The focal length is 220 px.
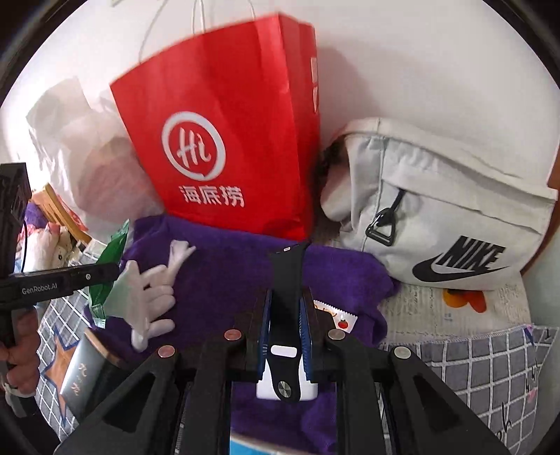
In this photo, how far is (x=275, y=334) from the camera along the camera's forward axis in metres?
0.110

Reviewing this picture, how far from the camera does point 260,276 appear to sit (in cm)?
26.1

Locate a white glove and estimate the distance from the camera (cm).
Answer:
[147,290], 22.5 cm

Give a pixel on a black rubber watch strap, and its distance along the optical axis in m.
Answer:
(287, 277), 0.124 m

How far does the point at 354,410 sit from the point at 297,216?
8.36 inches

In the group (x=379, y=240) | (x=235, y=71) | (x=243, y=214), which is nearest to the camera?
(x=235, y=71)

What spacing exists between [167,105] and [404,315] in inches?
13.59

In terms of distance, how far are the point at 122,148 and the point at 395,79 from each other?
43.1 cm

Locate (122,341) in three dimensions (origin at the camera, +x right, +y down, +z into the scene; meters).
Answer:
(-0.195, 0.125, 0.183)

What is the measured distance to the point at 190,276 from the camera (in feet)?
0.890

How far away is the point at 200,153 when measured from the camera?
0.203m

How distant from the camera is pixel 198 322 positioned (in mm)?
227

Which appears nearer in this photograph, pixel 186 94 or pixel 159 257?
pixel 186 94

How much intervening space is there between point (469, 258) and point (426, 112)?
0.193 metres

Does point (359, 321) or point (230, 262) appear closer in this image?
point (359, 321)

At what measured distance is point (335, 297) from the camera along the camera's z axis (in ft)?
0.717

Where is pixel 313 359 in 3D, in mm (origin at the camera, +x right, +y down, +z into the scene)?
(10, 42, 66)

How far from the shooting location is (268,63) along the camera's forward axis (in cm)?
12.5

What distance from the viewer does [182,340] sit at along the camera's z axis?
21.1cm
